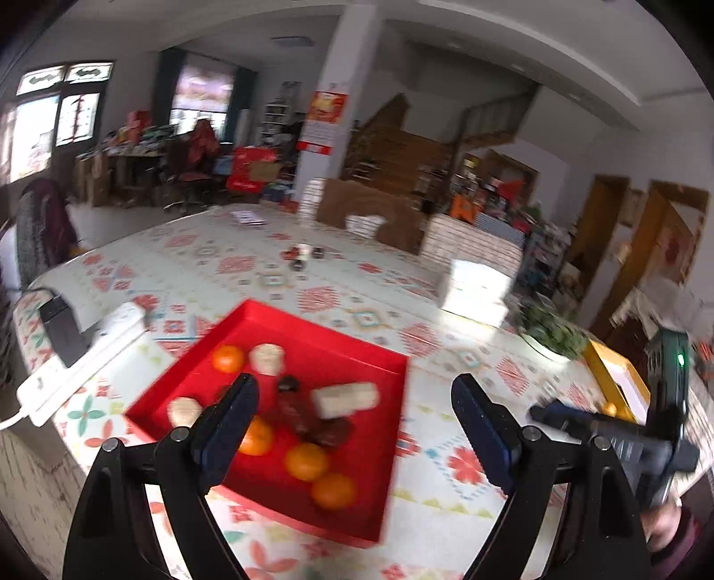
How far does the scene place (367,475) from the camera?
22.1 cm

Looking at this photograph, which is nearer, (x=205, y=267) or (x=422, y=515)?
(x=422, y=515)

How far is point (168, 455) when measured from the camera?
2.17 inches

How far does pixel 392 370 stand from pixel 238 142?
6569mm

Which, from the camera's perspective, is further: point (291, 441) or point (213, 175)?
point (213, 175)

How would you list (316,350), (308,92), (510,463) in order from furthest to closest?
(308,92)
(316,350)
(510,463)

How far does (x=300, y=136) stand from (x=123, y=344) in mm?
2769

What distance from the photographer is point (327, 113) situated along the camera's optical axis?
2.207 m

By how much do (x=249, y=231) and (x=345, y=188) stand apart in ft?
1.614

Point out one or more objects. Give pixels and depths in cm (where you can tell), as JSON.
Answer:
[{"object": "green plant", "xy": [551, 330], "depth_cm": 50.2}, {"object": "yellow box", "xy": [618, 379]}, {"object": "white box", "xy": [478, 286], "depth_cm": 54.7}, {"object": "pale block", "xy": [345, 397], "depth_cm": 26.2}, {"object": "red tray", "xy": [377, 357], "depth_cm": 34.9}, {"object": "white power strip", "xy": [85, 357]}]

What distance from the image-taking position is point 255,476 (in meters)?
0.190

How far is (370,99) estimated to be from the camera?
4.090 m

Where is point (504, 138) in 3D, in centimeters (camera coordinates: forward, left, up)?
(366.3, -258.9, 282.5)

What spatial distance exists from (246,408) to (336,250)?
0.622 m

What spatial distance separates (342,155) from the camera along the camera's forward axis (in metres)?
2.653

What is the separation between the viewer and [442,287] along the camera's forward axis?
0.591 metres

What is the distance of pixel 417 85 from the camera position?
3806 mm

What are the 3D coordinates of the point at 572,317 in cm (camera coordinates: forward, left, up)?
(258.7, -264.2, -20.8)
